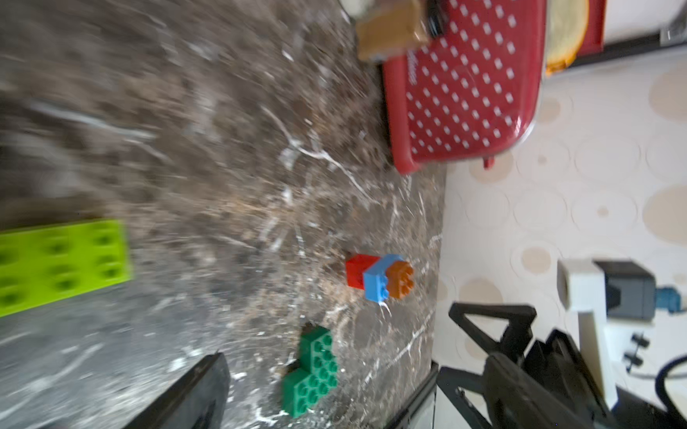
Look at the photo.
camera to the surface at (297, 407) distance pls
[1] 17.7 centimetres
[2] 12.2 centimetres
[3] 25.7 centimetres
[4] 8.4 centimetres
[3]

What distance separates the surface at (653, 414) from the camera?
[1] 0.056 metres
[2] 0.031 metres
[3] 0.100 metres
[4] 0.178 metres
[4]

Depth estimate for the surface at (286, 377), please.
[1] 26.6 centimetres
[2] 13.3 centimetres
[1]

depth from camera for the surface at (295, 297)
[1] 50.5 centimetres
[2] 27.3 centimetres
[2]

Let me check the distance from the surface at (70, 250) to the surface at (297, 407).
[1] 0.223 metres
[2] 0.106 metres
[1]

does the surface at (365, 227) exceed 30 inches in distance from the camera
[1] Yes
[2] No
[2]

